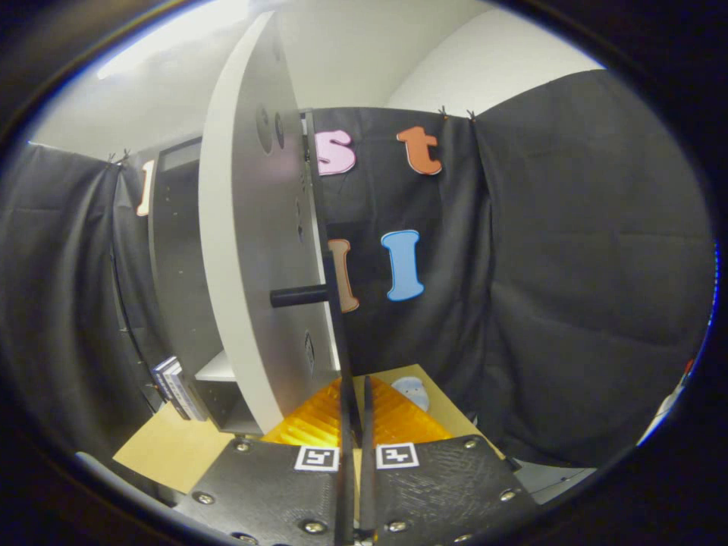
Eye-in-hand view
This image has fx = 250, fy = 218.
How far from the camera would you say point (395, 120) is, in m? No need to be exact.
0.93
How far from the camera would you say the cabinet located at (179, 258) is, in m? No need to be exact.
0.49
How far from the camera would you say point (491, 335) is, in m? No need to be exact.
1.10
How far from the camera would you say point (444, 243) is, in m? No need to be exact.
1.03
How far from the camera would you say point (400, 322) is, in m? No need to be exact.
1.03
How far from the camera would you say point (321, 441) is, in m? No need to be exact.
0.07
